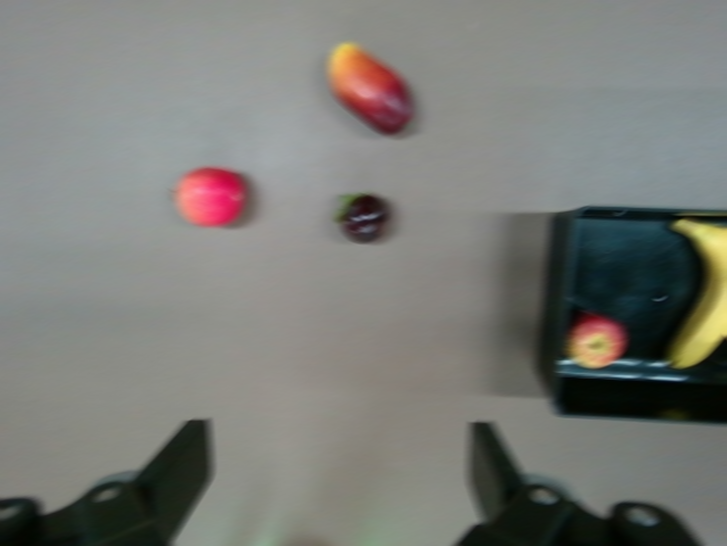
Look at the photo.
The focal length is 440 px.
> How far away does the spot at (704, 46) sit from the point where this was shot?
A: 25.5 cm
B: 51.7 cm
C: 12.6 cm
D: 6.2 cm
B
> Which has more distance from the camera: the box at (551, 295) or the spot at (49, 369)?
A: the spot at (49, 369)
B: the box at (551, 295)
A
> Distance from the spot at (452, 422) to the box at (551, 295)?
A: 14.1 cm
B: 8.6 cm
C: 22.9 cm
C
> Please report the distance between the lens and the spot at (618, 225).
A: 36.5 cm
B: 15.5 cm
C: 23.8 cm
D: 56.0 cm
D
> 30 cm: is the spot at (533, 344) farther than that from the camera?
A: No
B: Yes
B
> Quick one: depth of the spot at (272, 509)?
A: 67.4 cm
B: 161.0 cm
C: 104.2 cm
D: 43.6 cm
A
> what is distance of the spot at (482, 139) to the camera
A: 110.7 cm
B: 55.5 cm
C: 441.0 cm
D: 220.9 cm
B
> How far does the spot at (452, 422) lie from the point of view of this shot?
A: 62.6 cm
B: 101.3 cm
A
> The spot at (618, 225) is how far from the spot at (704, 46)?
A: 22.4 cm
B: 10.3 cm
A
